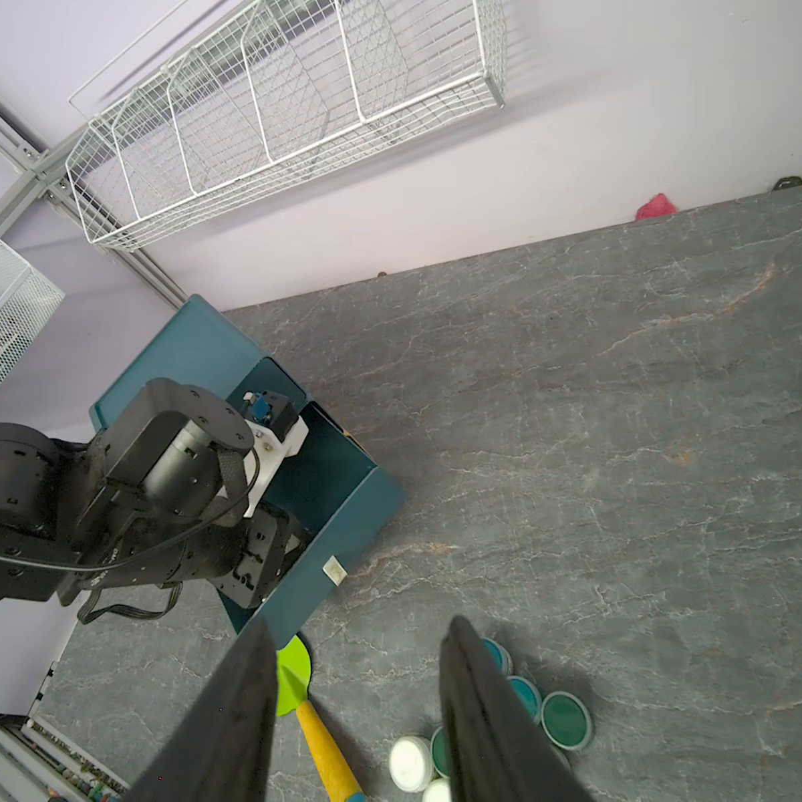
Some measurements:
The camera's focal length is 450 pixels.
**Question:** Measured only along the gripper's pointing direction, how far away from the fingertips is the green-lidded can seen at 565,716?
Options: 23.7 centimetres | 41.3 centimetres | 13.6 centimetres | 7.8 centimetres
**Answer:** 13.6 centimetres

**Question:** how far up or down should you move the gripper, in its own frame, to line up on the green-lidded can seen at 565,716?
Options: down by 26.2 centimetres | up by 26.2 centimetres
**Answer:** down by 26.2 centimetres

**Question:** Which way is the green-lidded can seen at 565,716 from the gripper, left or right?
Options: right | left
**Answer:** right

